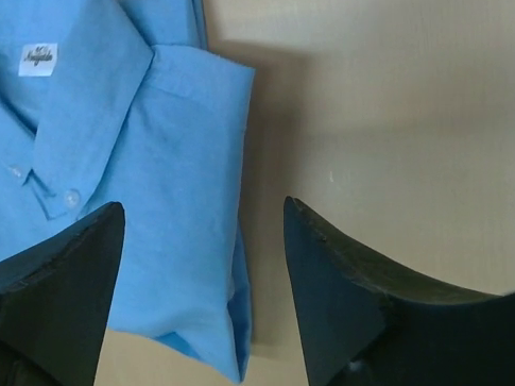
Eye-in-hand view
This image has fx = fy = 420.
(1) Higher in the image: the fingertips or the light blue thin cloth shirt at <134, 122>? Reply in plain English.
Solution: In the image, the light blue thin cloth shirt at <134, 122> appears higher than the fingertips.
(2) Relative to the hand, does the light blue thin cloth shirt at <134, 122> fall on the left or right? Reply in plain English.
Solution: That's left.
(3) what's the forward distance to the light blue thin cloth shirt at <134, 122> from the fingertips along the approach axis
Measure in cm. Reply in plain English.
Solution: 8.6 centimetres forward.
